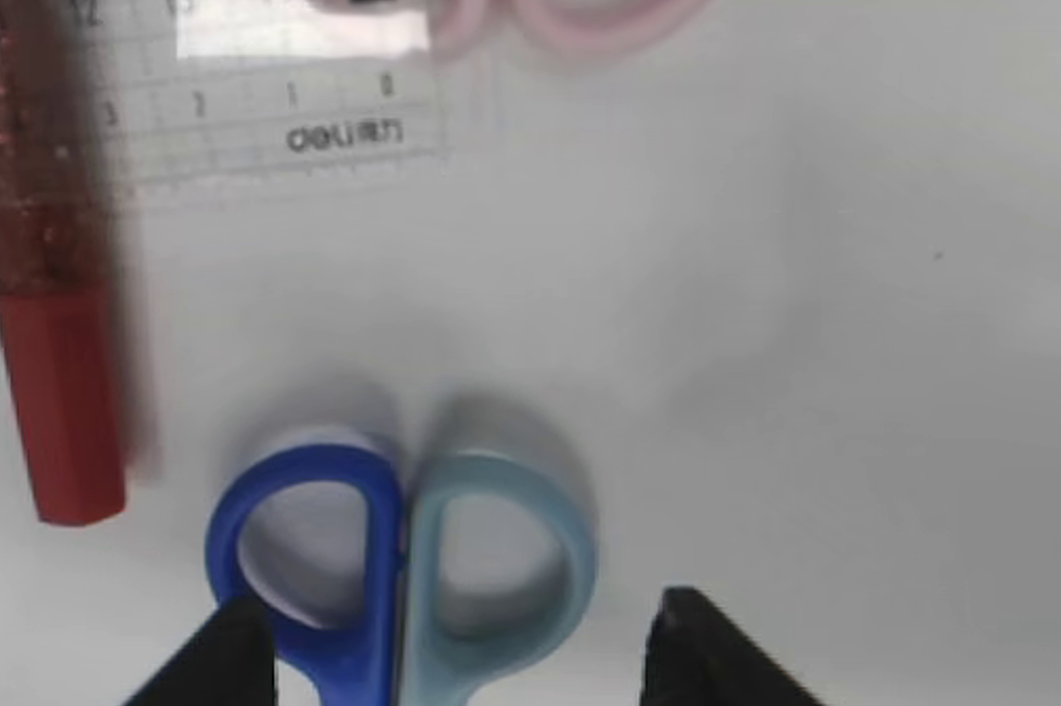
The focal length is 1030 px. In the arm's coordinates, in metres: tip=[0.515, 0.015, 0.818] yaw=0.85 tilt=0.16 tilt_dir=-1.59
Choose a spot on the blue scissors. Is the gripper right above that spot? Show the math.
Blue scissors: at (397, 614)
Going straight down, the gripper lands at: (470, 506)
Gap right in the image ~ -0.010 m
Gap up in the image ~ -0.018 m
Image right, in the arm's axes = (cos(yaw), sin(yaw)) = (cos(0.85), sin(0.85)) = (0.660, 0.751)
Image up, in the arm's axes = (-sin(yaw), cos(yaw)) = (-0.751, 0.660)
Move = gap right * image right + gap up * image up = -0.010 * (0.660, 0.751) + (-0.018) * (-0.751, 0.660) = (0.007, -0.019) m
Target = tip + move = (0.515, 0.015) + (0.007, -0.019) = (0.522, -0.004) m
Distance to move = sqrt(0.007**2 + (-0.019)**2) = 0.02025 m
Lined up (within 0.02 m)? 0.02025 >= 0.02, so no
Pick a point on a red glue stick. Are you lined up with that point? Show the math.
Red glue stick: at (39, 298)
Going straight down, the gripper lands at: (470, 506)
Gap right in the image ~ -0.051 m
Gap up in the image ~ 0.031 m
Image right, in the arm's axes = (cos(yaw), sin(yaw)) = (cos(0.85), sin(0.85)) = (0.660, 0.751)
Image up, in the arm's axes = (-sin(yaw), cos(yaw)) = (-0.751, 0.660)
Move = gap right * image right + gap up * image up = -0.051 * (0.660, 0.751) + 0.031 * (-0.751, 0.660) = (-0.057, -0.018) m
Target = tip + move = (0.515, 0.015) + (-0.057, -0.018) = (0.458, -0.003) m
Distance to move = sqrt((-0.057)**2 + (-0.018)**2) = 0.060 m
Lined up (within 0.02 m)? 0.060 >= 0.02, so no
